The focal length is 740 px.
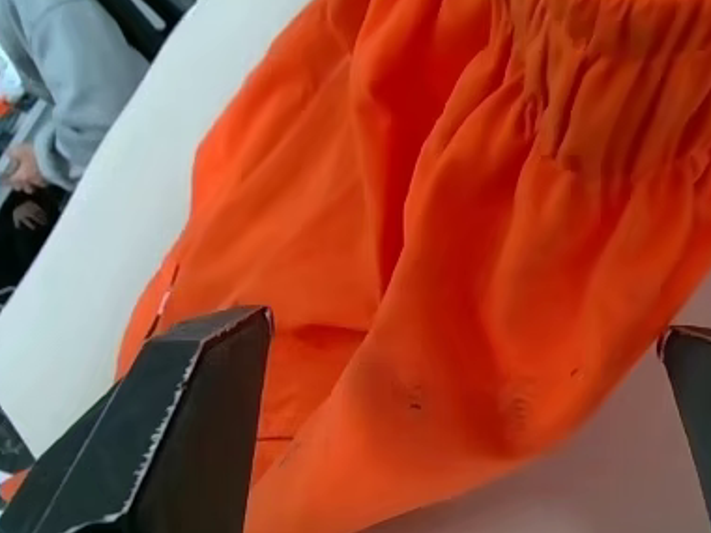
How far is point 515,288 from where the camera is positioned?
0.100 m

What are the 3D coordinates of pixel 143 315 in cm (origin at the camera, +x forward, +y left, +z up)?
(33.0, 9.3, -2.1)

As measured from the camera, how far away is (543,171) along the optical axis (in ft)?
0.311

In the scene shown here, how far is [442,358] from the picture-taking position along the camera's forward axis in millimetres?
112

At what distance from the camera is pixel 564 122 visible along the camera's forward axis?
3.51 inches

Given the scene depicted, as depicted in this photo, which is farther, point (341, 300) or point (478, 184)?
point (341, 300)

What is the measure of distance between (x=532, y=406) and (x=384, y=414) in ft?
0.089

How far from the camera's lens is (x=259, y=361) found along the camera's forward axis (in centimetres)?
9.9

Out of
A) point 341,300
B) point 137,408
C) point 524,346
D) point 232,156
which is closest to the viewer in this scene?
point 137,408

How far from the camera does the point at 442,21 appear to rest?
161 mm

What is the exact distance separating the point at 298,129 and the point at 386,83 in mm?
117

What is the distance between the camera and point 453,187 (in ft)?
0.355

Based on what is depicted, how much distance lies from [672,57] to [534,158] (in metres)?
0.023

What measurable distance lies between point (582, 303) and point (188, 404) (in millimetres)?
53

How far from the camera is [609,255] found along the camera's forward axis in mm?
93

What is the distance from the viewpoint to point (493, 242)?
0.350 feet

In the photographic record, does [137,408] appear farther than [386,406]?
No

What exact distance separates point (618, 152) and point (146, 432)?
0.206ft

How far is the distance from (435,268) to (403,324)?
0.034ft

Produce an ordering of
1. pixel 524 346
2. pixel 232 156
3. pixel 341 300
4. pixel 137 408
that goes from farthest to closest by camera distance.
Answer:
pixel 232 156
pixel 341 300
pixel 524 346
pixel 137 408

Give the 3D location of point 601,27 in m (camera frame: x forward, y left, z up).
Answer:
(0.078, -0.027, 0.026)

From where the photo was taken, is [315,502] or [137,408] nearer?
[137,408]

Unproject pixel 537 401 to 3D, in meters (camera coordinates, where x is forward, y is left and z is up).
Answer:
(0.103, -0.026, -0.019)
